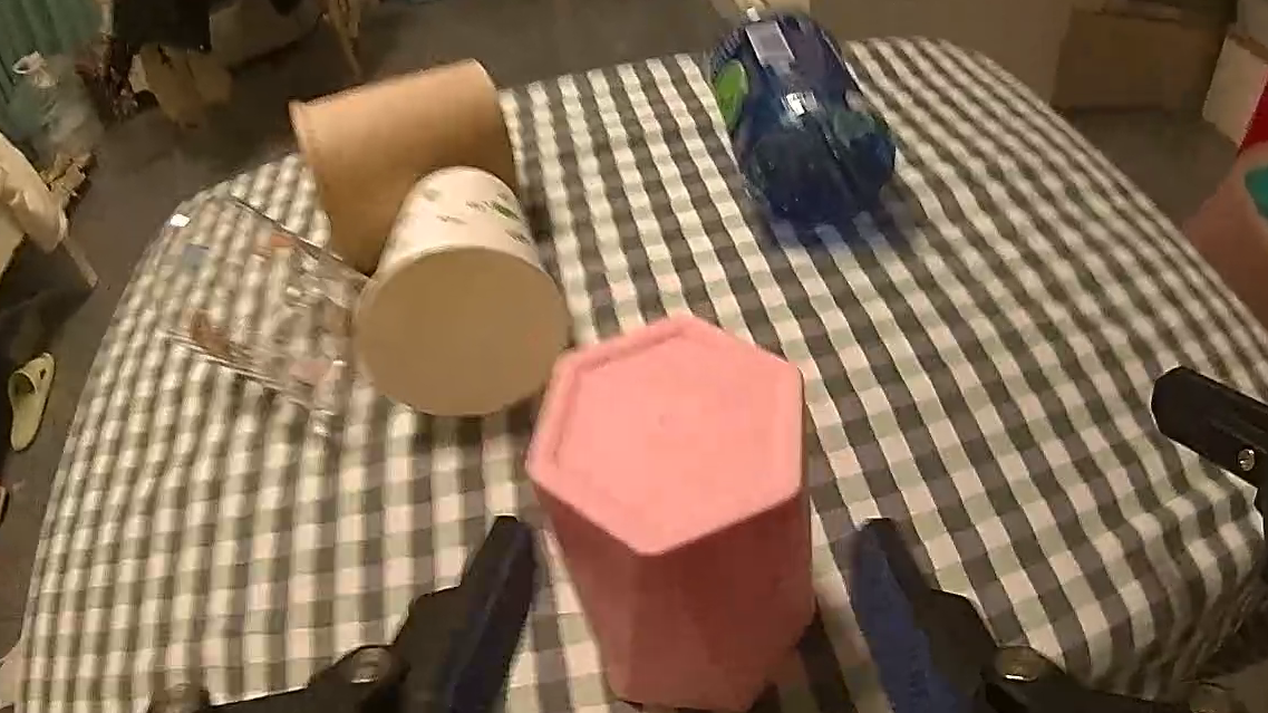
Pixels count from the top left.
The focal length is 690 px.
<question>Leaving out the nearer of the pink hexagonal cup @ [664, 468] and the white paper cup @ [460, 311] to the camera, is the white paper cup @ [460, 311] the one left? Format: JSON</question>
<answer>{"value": "yes"}</answer>
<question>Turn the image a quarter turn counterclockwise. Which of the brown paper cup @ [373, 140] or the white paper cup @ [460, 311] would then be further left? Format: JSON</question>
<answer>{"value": "the brown paper cup"}</answer>
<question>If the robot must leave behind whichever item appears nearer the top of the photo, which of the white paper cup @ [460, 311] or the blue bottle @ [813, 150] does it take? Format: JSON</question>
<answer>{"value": "the white paper cup"}</answer>
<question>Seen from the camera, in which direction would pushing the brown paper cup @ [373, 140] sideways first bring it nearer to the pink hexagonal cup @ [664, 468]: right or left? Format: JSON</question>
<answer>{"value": "right"}</answer>
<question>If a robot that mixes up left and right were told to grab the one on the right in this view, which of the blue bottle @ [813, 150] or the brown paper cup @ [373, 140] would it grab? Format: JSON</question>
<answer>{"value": "the brown paper cup"}</answer>
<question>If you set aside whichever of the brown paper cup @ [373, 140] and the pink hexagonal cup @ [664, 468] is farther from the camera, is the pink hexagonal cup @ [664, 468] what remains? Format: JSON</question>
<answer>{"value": "yes"}</answer>
